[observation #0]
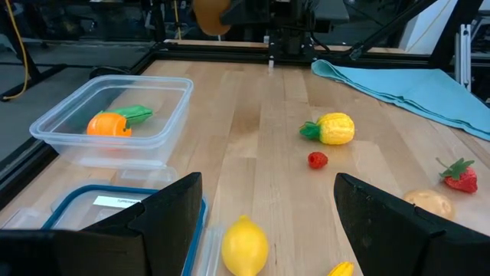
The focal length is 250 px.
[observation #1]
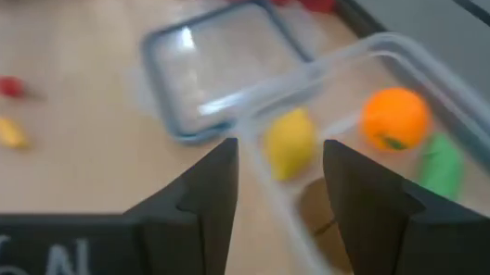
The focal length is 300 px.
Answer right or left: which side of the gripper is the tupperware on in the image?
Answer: right
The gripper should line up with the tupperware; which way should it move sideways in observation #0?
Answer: left
